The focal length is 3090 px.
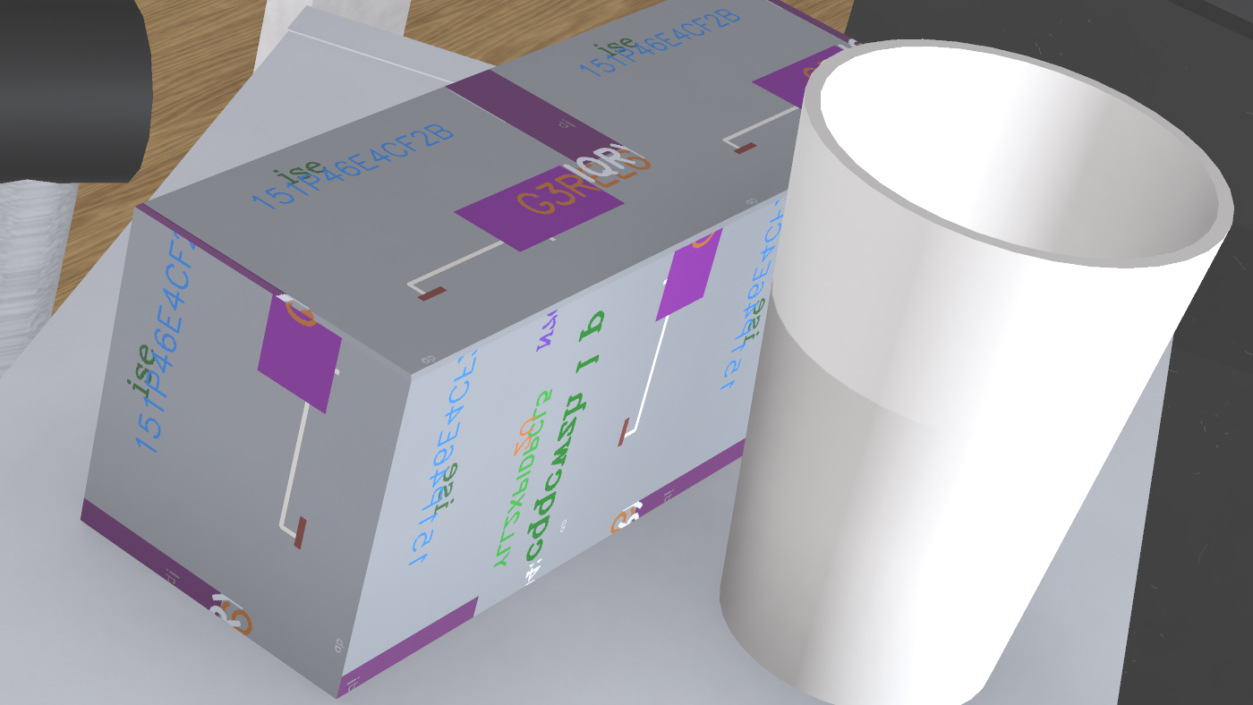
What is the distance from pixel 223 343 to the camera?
56.3 centimetres

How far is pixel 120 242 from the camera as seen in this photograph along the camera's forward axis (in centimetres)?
69.3

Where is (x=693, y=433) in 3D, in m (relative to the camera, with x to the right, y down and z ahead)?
(0.014, 0.017, 0.649)

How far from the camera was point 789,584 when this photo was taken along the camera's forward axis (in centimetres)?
60.1

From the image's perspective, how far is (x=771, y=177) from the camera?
0.63 metres

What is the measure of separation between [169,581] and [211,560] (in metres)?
0.01

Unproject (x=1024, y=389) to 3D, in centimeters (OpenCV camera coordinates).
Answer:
(7.2, 0.7, 56.0)

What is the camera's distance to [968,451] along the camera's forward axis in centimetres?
56.8

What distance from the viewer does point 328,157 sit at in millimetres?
595

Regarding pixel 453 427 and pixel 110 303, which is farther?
pixel 110 303

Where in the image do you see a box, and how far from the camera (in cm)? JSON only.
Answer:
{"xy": [453, 334], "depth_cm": 55.2}

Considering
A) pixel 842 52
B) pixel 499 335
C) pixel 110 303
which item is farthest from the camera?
pixel 110 303

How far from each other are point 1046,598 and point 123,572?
19.8cm

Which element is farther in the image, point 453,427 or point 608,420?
point 608,420

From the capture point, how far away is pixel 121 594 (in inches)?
23.11

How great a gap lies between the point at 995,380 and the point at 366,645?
0.13m

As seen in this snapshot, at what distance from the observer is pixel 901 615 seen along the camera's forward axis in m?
0.59

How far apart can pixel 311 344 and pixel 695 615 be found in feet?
0.38
